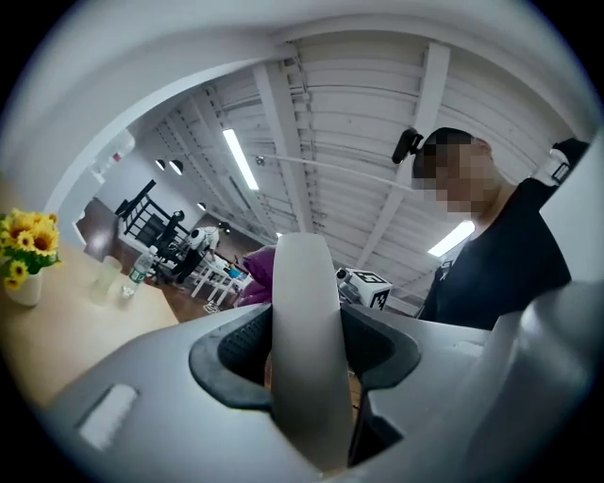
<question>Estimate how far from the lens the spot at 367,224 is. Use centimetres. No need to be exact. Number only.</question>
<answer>258</answer>
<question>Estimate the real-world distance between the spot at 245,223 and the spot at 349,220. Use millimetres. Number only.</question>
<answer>4455</answer>
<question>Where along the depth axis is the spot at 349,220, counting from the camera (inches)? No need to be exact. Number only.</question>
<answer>109</answer>
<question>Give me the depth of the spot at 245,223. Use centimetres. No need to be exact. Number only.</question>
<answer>571</answer>
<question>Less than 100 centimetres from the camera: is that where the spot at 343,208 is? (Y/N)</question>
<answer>N.</answer>
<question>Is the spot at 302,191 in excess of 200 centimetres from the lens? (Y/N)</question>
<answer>Y.</answer>
